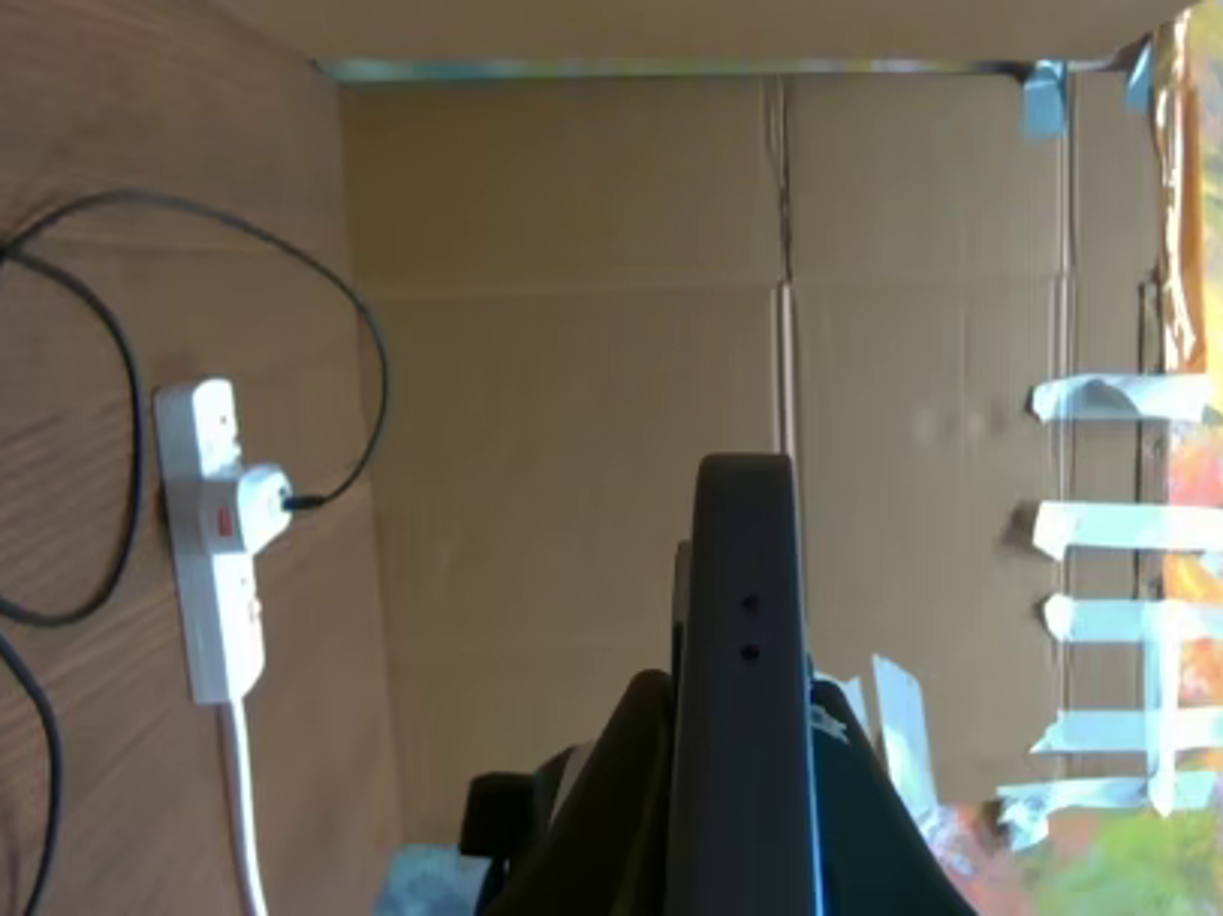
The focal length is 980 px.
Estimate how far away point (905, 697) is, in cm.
108.4
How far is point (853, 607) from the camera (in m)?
1.064
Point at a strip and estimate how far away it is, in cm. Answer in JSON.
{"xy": [1122, 399], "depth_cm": 105.4}
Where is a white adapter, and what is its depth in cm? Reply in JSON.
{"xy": [224, 495], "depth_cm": 58.9}
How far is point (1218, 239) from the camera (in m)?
1.043
